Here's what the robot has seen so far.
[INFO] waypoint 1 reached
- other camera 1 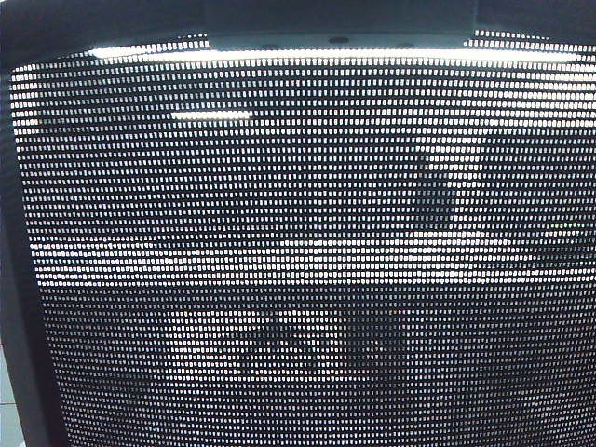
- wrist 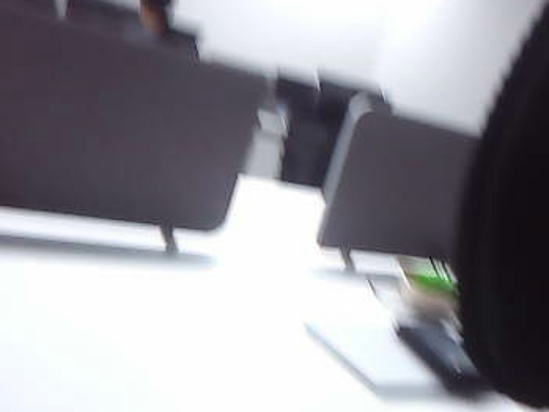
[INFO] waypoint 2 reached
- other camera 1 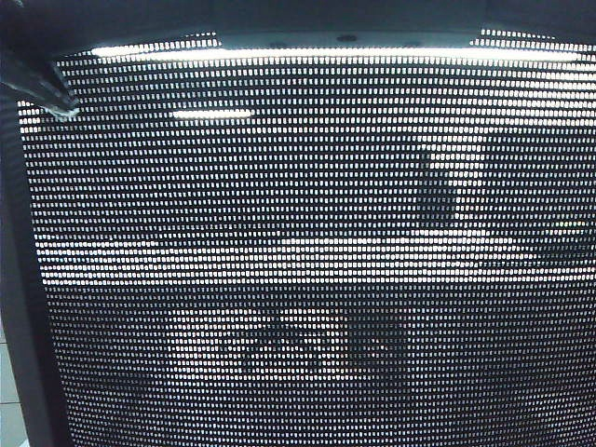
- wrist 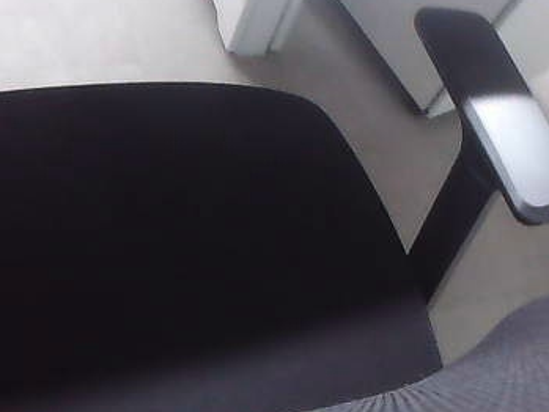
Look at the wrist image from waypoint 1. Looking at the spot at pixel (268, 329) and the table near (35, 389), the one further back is the spot at pixel (268, 329).
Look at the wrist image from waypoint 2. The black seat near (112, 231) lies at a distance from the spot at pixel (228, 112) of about 0.5 feet.
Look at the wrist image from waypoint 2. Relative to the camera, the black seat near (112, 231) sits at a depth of 1.8 feet.
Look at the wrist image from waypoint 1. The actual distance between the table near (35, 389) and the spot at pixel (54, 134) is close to 1.9 feet.
